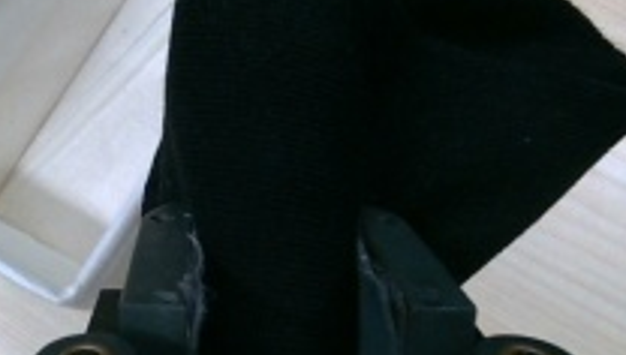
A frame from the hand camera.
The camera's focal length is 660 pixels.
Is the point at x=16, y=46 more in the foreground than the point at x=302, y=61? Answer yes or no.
no
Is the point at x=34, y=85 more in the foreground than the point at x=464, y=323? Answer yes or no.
no
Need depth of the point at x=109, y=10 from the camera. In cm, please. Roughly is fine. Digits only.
33
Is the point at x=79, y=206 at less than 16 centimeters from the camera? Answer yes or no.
no
